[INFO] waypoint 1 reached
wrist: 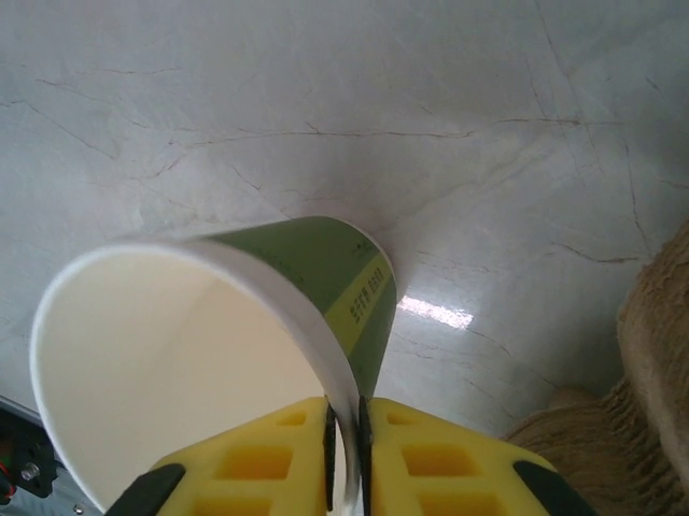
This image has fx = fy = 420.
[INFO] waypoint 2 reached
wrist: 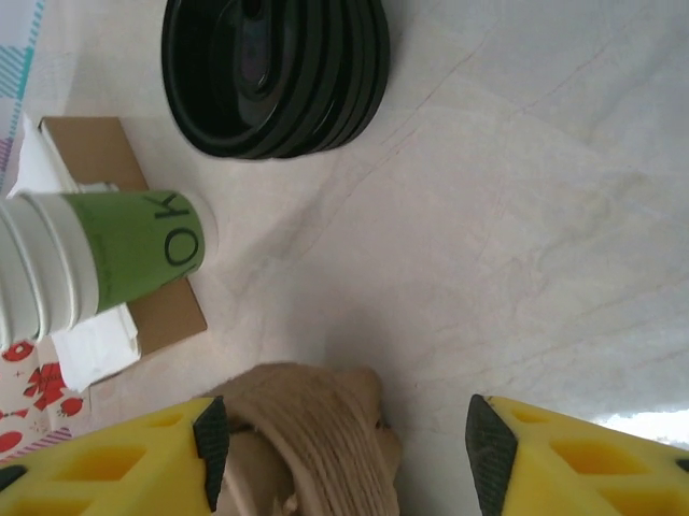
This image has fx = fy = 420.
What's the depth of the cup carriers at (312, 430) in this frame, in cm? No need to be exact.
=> 19 centimeters
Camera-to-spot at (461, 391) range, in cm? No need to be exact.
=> 22 centimeters
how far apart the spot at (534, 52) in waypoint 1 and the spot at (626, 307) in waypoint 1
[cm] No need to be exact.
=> 9 centimeters
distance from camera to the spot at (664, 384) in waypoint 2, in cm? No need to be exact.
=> 16 centimeters
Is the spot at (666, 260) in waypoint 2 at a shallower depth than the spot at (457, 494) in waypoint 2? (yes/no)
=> yes
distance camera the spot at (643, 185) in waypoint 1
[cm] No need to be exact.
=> 15 centimeters
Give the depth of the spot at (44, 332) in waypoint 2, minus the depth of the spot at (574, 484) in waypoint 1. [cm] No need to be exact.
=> 12 centimeters
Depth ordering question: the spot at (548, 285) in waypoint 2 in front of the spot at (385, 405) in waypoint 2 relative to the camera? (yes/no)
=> yes
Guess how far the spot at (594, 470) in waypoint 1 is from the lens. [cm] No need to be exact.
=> 11 centimeters
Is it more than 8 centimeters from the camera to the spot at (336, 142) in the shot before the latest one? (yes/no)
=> yes
